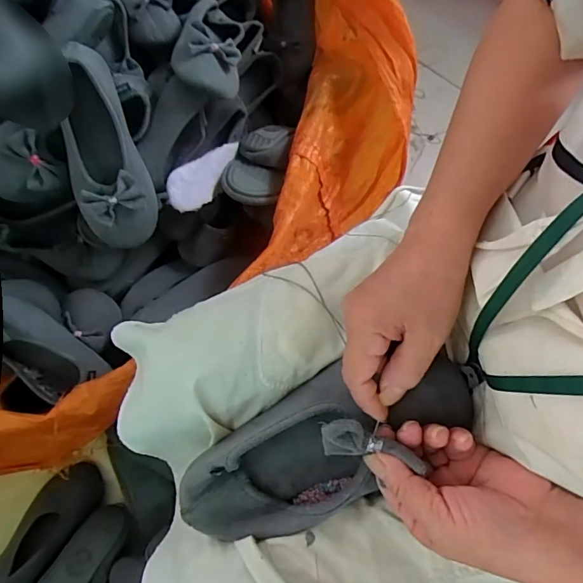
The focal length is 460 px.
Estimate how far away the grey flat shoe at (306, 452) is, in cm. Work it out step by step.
Opposite edges: (182, 517), (465, 374)
Actual size across the view ≈ 24.1 cm
Size in the image = sqrt((465 - 182)^2 + (517 - 374)^2) = 317 px
Depth = focal length * actual size / size in the image = 460 * 24.1 / 317 = 35.0 cm
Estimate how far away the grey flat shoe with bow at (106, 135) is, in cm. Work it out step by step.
Opposite edges: (64, 47), (137, 247)
Actual size across the view ≈ 26.8 cm
Size in the image = sqrt((137 - 64)^2 + (247 - 47)^2) = 213 px
Depth = focal length * actual size / size in the image = 460 * 26.8 / 213 = 57.9 cm
